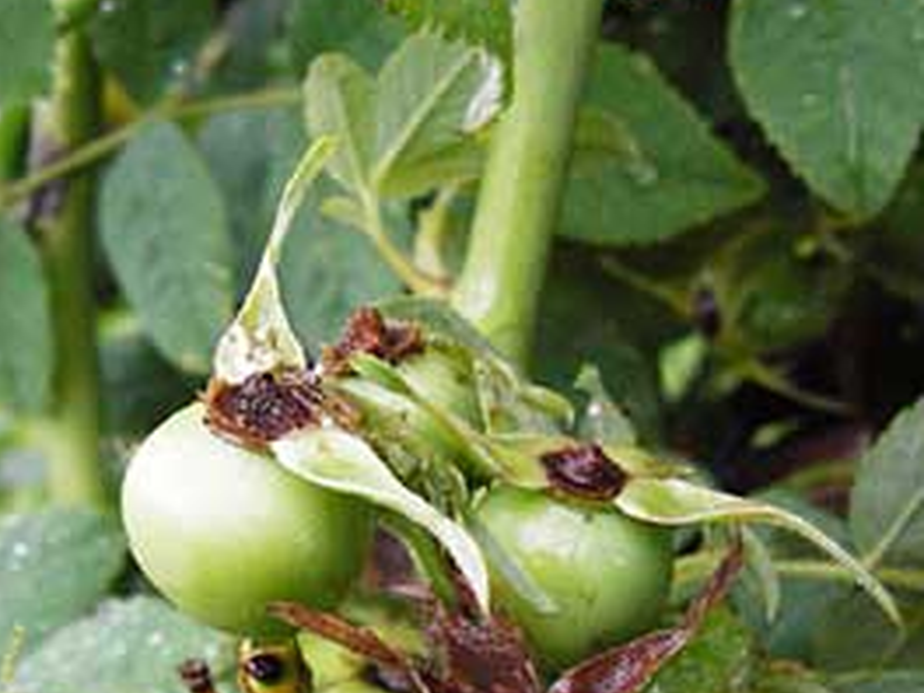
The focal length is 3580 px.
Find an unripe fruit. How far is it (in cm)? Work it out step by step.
Position in the image: (236, 526)
Opposite edges: (127, 474), (348, 582)
Span in pixels = sqrt((348 - 127)**2 + (582 - 474)**2) = 246 px
Physical span ~ 1.5 cm
Distance from the camera = focal length * physical span / span in pixels = 3580 * 1.5 / 246 = 21.8 cm
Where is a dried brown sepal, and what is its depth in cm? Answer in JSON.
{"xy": [628, 670], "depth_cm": 22.0}
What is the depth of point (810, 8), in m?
0.30
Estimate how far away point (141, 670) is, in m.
0.28
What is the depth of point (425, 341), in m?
0.23
